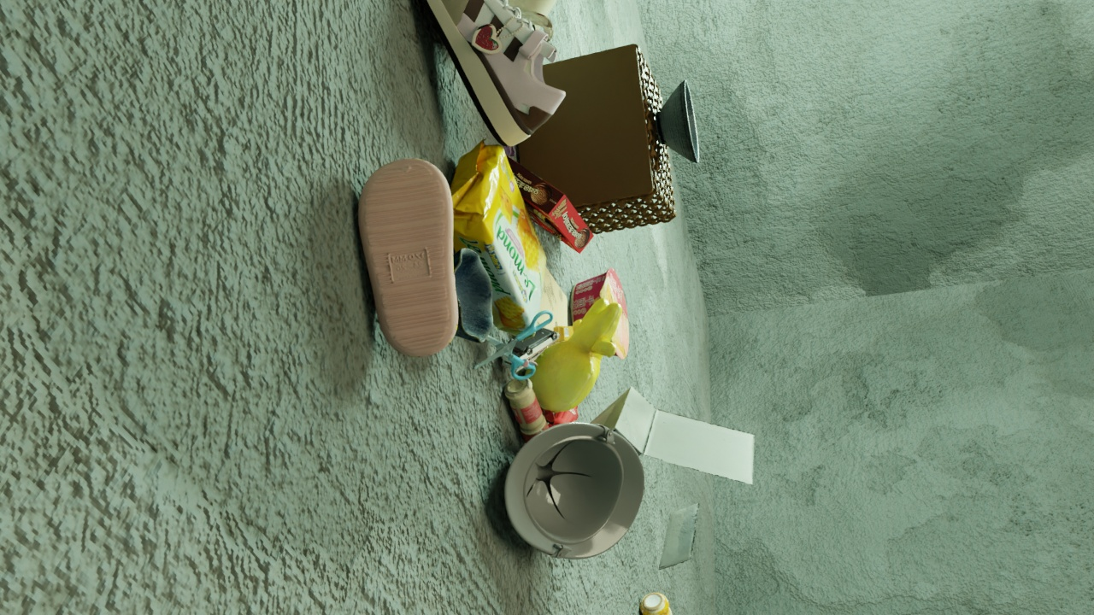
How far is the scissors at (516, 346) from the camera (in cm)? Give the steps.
Edge pixels: (478, 367), (540, 311)
Actual size across the line of sight ≈ 11.0 cm
Apparent size = √((540 − 478)² + (367 − 311)²) = 84 px
Focal length ≈ 780 px
Distance from the camera = focal length × actual size / apparent size = 780 × 11.0 / 84 = 102.1 cm
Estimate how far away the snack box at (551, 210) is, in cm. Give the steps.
Edge pixels: (509, 158), (581, 252)
Actual size across the line of sight ≈ 17.4 cm
Apparent size = √((581 − 509)² + (252 − 158)²) = 118 px
Distance from the camera = focal length × actual size / apparent size = 780 × 17.4 / 118 = 115.0 cm
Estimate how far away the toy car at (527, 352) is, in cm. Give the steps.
Edge pixels: (504, 363), (558, 332)
Actual size across the line of sight ≈ 8.8 cm
Apparent size = √((558 − 504)² + (363 − 332)²) = 62 px
Distance from the camera = focal length × actual size / apparent size = 780 × 8.8 / 62 = 110.7 cm
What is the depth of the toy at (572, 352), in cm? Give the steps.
Edge pixels: (535, 397), (622, 310)
Actual size across the line of sight ≈ 18.3 cm
Apparent size = √((622 − 535)² + (397 − 310)²) = 123 px
Distance from the camera = focal length × actual size / apparent size = 780 × 18.3 / 123 = 116.0 cm
